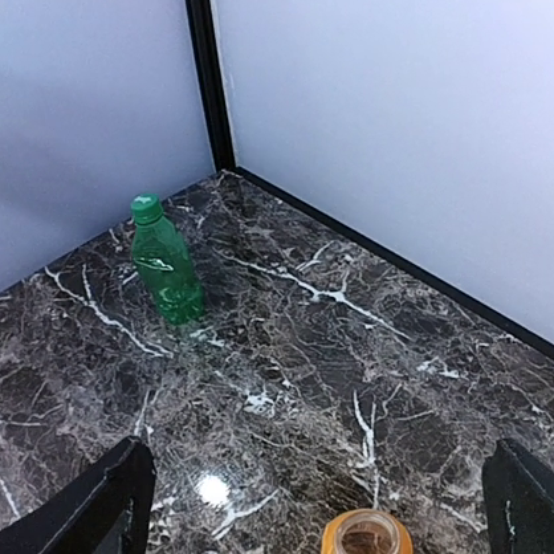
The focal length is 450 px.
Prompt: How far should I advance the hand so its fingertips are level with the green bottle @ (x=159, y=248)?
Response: 32.7 centimetres more.

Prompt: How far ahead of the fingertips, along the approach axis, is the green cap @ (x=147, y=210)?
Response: Still 32.3 centimetres.

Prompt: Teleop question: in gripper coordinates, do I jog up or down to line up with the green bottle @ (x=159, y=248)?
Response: The gripper should go down.

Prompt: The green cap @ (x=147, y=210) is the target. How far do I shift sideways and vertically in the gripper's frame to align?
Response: You'd move 16.6 centimetres to the left and 6.8 centimetres down.

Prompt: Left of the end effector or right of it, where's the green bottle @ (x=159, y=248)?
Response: Left.

